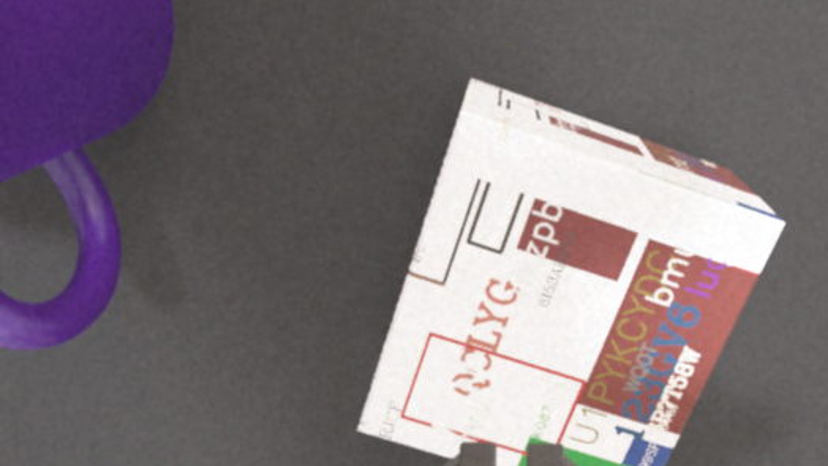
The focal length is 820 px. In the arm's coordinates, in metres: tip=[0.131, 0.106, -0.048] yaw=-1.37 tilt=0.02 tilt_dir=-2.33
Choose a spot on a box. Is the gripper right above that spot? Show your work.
Box: at (566, 294)
Spot straight below the gripper: (510, 340)
Offset right in the picture ≈ 0.013 m
Offset up in the picture ≈ 0.012 m
Picture right, in the arm's axes = (cos(yaw), sin(yaw)) = (cos(-1.37), sin(-1.37)) = (0.199, -0.980)
Picture up, in the arm's axes = (-sin(yaw), cos(yaw)) = (0.980, 0.199)
Move = offset right × picture right + offset up × picture up = 0.013 × (0.199, -0.980) + 0.012 × (0.980, 0.199) = (0.014, -0.010) m
New position = tip + move = (0.131, 0.106) + (0.014, -0.010) = (0.145, 0.096) m
Distance to move = √(0.014² + (-0.010)²) = 0.017 m
Lined up (within 0.02 m)? 0.017 < 0.02, so yes
